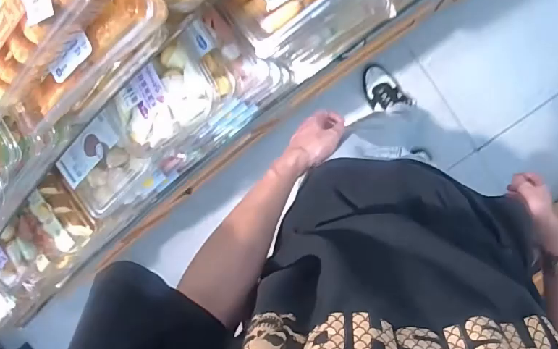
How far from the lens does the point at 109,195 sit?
713 millimetres

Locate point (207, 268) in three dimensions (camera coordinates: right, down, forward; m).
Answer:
(-0.067, 0.085, 0.401)

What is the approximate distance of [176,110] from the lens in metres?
0.57

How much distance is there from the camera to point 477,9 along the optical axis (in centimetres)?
113.1

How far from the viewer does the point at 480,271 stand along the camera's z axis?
311mm

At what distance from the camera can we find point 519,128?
1.21 meters

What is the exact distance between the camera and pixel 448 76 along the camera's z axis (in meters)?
1.22

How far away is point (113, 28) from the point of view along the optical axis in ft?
1.22

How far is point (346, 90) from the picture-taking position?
1.27 m

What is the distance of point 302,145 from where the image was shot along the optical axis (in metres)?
0.56
